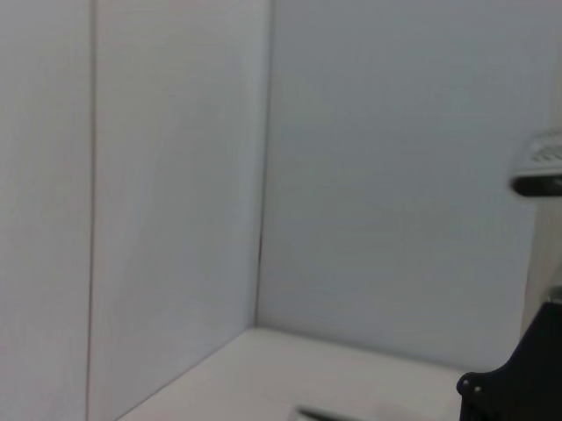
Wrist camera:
Operator: What's the distance from my viewpoint to the spot at (539, 247)?
(a) 230 millimetres
(b) 704 millimetres
(c) 334 millimetres
(d) 485 millimetres
Robot: (b)
Operator: What's the depth to the spot at (500, 268)?
(a) 715 millimetres
(b) 1262 millimetres
Robot: (a)
Operator: Looking at this photo, is the spot at (121, 309) or the spot at (206, 328) farther from where the picture was taken?
(a) the spot at (206, 328)
(b) the spot at (121, 309)
Robot: (a)
